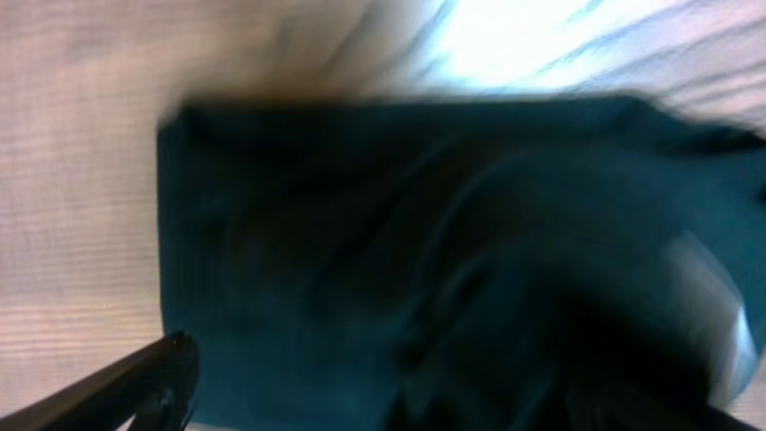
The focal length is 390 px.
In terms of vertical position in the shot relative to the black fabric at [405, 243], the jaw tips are further down.
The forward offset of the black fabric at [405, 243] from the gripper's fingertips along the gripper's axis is 8cm.
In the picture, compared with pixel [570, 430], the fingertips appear higher.
